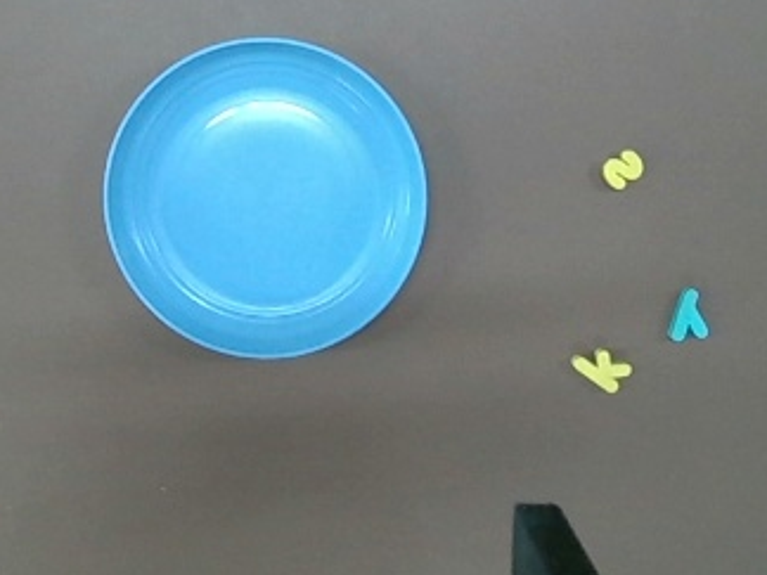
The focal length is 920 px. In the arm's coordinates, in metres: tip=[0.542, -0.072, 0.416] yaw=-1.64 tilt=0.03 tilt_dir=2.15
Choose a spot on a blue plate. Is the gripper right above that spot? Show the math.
Blue plate: pixel (266, 181)
Spot straight below the gripper: (305, 205)
Offset right in the image ≈ -0.024 m
Offset up in the image ≈ 0.015 m
Image right, in the arm's axes = (cos(yaw), sin(yaw)) = (cos(-1.64), sin(-1.64)) = (-0.069, -0.998)
Image up, in the arm's axes = (-sin(yaw), cos(yaw)) = (0.998, -0.069)
Move = offset right × image right + offset up × image up = -0.024 × (-0.069, -0.998) + 0.015 × (0.998, -0.069) = (0.017, 0.023) m
Goal = tip + move = (0.542, -0.072) + (0.017, 0.023) = (0.559, -0.049) m
Distance to move = √(0.017² + 0.023²) = 0.029 m
Lined up (within 0.02 m)? 0.029 ≥ 0.02, so no
